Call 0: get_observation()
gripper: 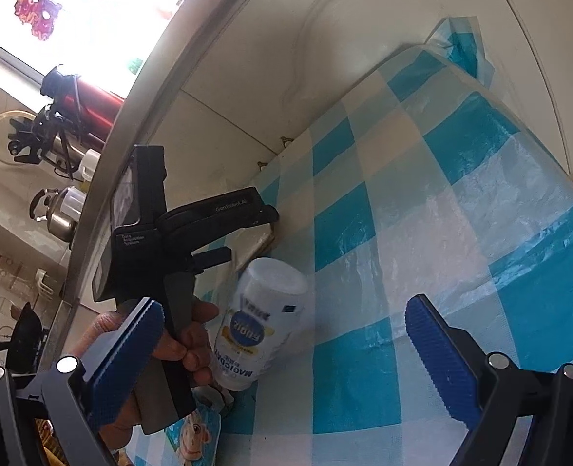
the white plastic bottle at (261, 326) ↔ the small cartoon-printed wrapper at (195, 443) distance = 5.3 in
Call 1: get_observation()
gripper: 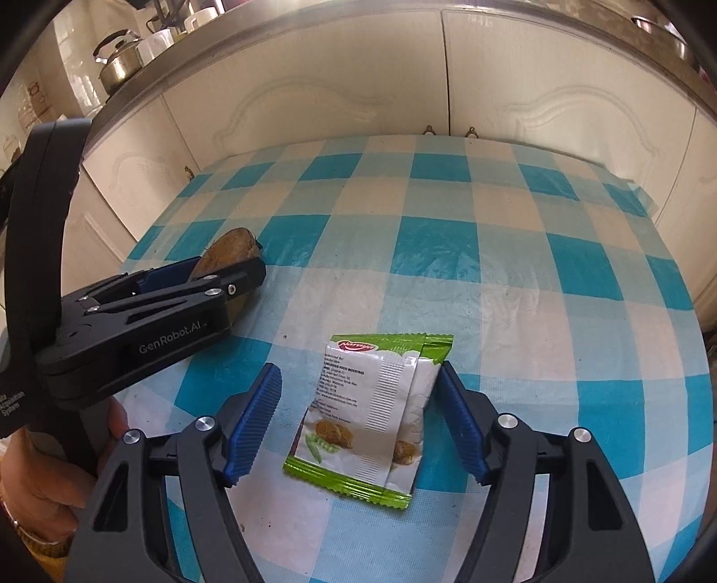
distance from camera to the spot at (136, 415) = 5.1 in
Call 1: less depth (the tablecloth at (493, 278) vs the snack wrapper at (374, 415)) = The snack wrapper
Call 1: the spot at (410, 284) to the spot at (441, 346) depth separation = 1.8 in
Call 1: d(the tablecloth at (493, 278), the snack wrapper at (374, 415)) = 4.2 in
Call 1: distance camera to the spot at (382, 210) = 8.0 in
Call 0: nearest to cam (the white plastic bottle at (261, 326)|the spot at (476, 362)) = The spot at (476, 362)
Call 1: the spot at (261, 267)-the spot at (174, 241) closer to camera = The spot at (261, 267)
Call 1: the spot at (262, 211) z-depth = 9.2 in
